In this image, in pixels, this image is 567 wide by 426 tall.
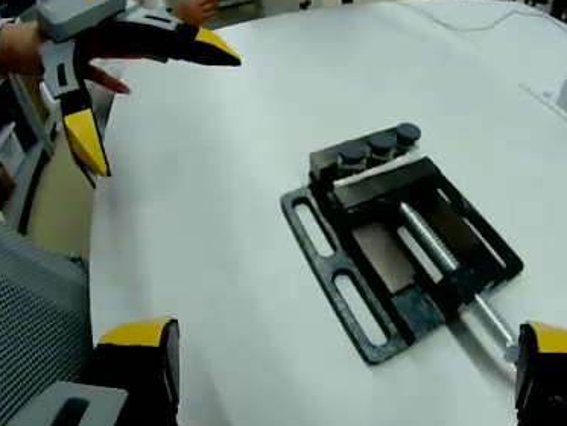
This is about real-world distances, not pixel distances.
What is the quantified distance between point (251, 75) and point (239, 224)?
0.259 meters

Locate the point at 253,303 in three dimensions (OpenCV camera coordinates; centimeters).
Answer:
(-2.2, 6.3, 21.7)

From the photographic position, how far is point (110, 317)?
0.722ft

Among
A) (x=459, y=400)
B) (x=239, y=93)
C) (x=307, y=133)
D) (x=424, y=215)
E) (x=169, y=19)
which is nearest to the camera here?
(x=459, y=400)

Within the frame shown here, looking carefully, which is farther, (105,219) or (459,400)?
(105,219)

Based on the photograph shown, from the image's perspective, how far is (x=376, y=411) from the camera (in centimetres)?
16.0

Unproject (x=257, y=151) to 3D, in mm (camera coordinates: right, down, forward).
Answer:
(-26, -60, 317)

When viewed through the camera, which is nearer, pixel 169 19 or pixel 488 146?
pixel 169 19

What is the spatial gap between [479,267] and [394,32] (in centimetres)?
49.6

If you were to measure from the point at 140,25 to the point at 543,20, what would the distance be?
1.020 metres

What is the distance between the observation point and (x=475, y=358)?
0.544 ft

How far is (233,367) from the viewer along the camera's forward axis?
0.190 meters

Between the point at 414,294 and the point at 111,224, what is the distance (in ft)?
0.872

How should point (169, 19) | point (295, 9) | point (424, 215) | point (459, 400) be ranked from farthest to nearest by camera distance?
1. point (295, 9)
2. point (169, 19)
3. point (424, 215)
4. point (459, 400)

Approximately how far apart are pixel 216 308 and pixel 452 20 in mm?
705

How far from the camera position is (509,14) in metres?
0.566

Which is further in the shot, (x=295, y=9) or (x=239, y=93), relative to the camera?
(x=295, y=9)

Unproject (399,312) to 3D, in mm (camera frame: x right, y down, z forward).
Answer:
(66, 61, 176)

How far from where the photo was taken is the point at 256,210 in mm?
268

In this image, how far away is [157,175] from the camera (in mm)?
315

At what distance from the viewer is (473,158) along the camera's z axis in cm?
27.5

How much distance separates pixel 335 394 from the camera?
0.171 m

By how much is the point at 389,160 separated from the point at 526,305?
15.1 cm
